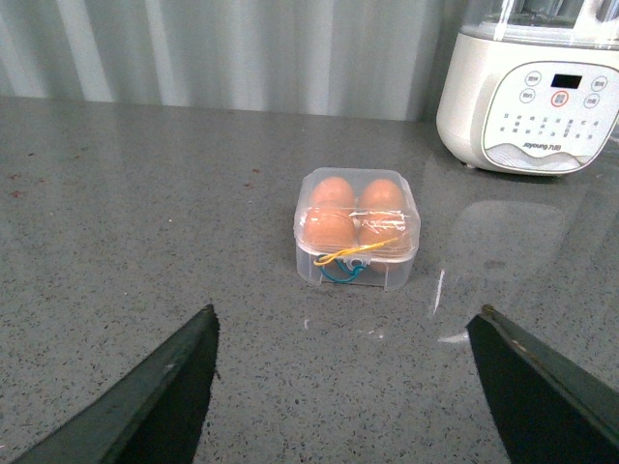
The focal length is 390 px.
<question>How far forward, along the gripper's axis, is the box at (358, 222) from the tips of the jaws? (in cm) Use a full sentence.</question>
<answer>Depth-wise, along the approach, the box at (358, 222) lies in front of the fingers by 19.8 centimetres.</answer>
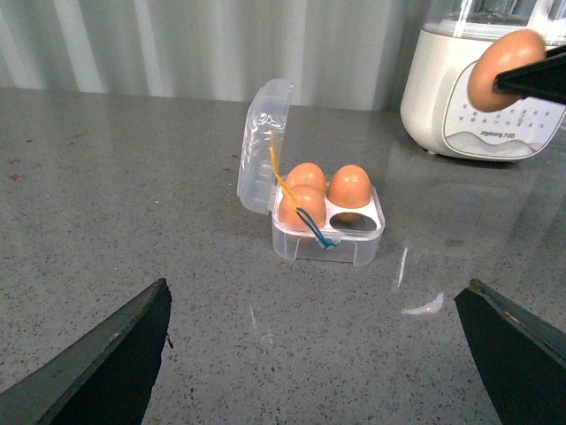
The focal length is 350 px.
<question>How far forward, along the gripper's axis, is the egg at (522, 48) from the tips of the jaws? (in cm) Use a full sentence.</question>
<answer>Depth-wise, along the approach, the egg at (522, 48) lies in front of the fingers by 16.3 centimetres.</answer>
